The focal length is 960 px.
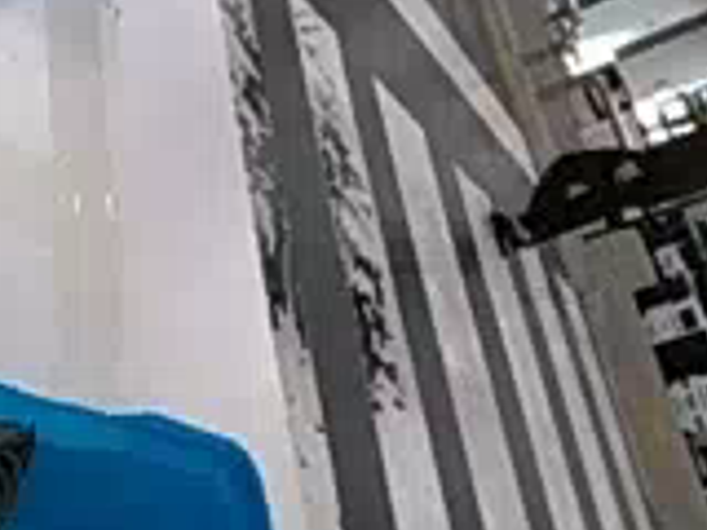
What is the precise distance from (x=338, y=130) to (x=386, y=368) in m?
0.897

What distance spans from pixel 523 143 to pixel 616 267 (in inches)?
44.74

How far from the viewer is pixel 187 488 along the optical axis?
39.9 centimetres

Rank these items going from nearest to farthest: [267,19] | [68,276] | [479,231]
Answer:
[68,276], [267,19], [479,231]

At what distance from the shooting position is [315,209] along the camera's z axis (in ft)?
9.499

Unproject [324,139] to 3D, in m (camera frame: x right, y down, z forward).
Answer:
(-0.095, -0.426, 3.207)

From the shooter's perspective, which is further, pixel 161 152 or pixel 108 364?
pixel 161 152

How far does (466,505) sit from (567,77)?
5.249 m

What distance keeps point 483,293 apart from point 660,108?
4.018 m

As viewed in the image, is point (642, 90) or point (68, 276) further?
point (642, 90)

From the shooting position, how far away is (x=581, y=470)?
4841 millimetres

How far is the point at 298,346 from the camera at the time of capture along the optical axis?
2465mm

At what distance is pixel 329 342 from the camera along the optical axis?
8.678 ft

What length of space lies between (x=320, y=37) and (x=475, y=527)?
1.817m

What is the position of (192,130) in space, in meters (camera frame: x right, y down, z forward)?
(-0.108, -0.091, 0.643)

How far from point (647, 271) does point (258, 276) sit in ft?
22.135

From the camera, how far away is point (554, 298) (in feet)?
19.392

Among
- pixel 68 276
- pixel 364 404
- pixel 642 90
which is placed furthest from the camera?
pixel 642 90

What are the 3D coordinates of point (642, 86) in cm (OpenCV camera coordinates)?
(234.0, -145.1, 762.3)

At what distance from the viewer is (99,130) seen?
0.543m

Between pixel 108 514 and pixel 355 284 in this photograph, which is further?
pixel 355 284

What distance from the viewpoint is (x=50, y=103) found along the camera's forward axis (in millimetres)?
508

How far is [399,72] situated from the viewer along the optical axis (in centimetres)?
448.6
